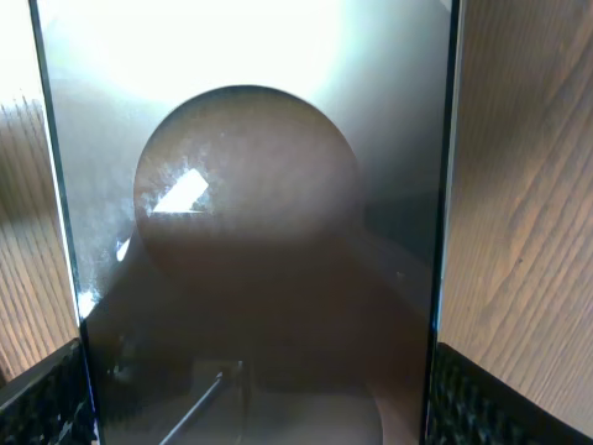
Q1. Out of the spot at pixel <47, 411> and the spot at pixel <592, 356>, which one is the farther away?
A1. the spot at pixel <592, 356>

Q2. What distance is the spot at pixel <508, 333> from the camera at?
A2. about 35.2 centimeters

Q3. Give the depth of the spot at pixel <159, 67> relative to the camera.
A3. about 7.2 centimeters

